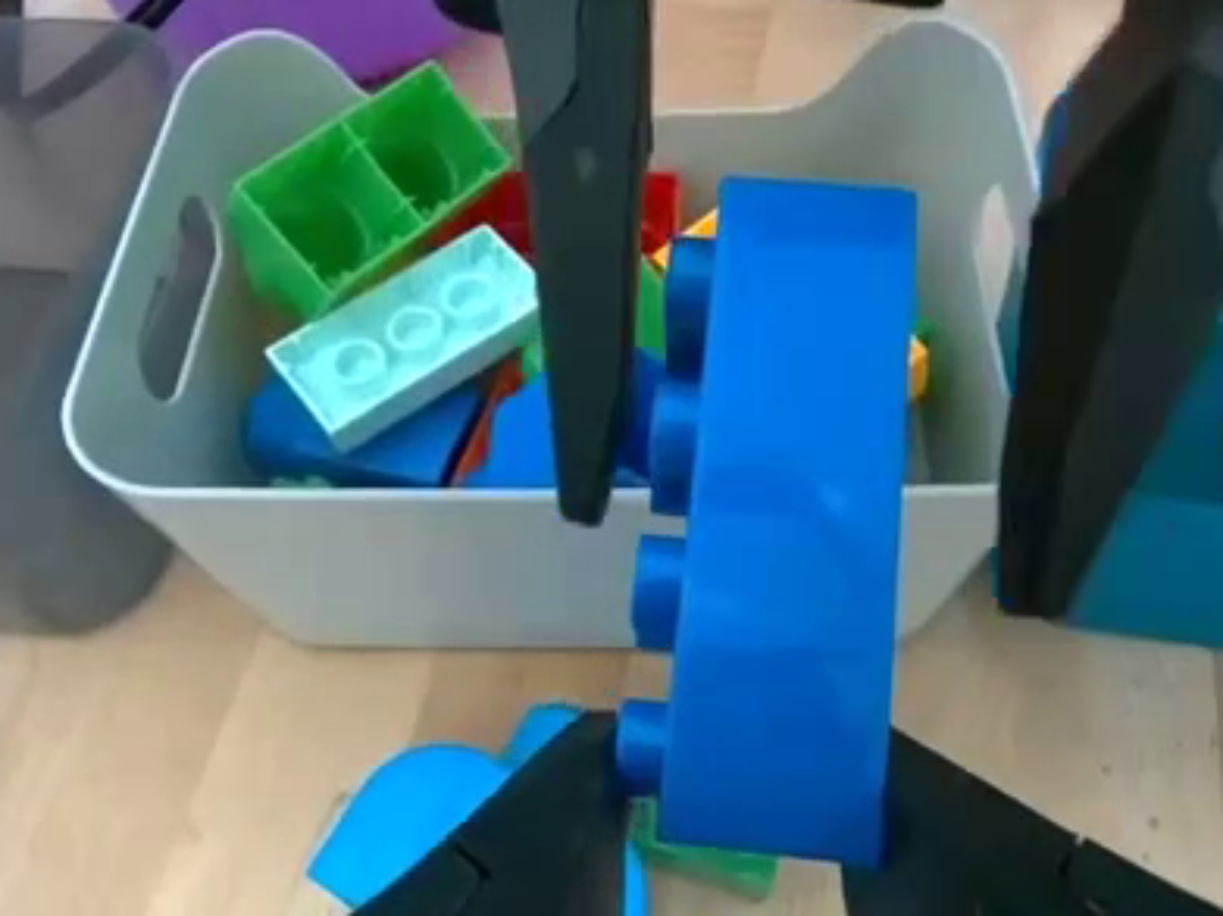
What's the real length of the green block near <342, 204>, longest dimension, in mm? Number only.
67
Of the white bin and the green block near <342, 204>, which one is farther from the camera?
green block
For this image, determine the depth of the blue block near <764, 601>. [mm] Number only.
92
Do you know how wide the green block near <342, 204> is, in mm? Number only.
37
